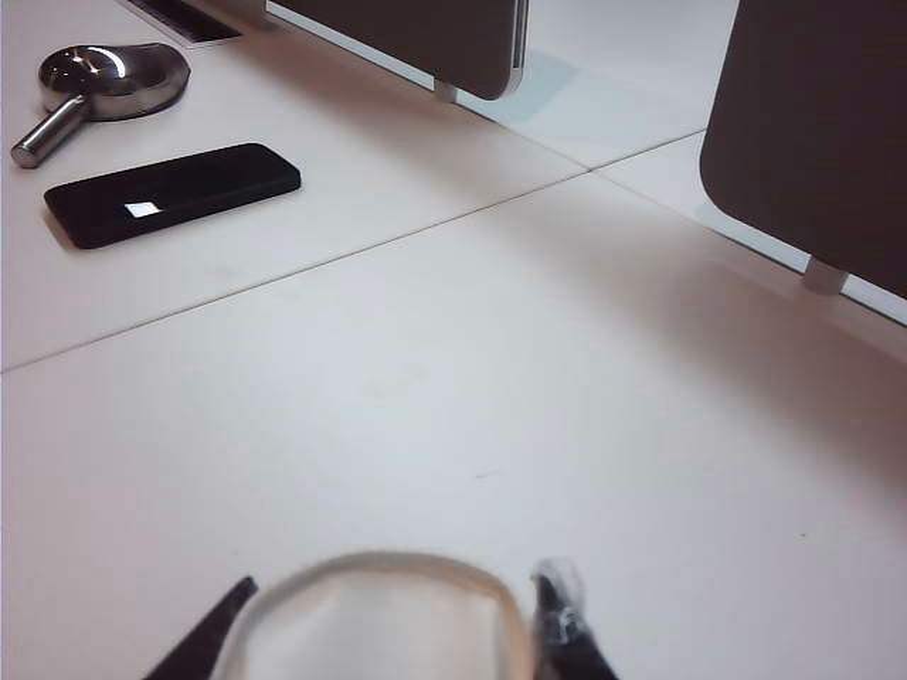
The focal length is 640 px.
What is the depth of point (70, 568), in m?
0.247
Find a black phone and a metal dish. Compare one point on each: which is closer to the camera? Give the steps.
Black phone: pixel (173, 193), depth ~ 45.7 cm
Metal dish: pixel (102, 82), depth ~ 57.8 cm
Depths: 45.7 < 57.8
Closer to the camera: black phone
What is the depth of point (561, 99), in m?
0.657
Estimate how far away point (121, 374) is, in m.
0.329
